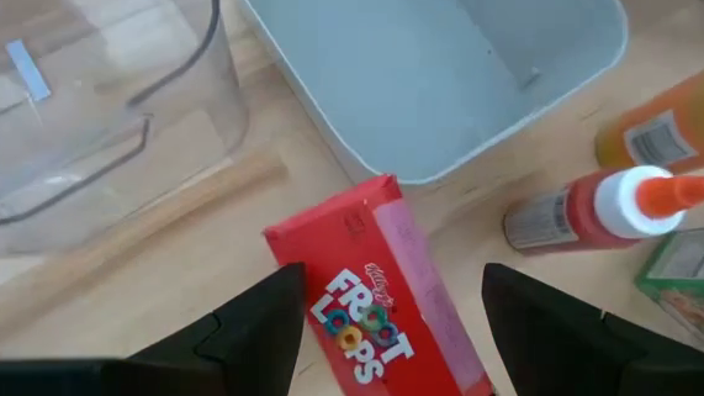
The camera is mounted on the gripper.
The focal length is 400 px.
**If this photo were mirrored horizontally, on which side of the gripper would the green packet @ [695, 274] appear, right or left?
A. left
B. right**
A

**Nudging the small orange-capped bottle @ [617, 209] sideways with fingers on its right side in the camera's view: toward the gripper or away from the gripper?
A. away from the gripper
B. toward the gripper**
B

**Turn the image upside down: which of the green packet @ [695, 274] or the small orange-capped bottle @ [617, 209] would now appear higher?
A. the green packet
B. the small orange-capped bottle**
A

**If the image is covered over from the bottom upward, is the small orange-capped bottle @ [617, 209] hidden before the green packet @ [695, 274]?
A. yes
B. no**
B

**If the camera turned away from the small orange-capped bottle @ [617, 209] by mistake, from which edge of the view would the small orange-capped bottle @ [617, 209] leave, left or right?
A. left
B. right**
B

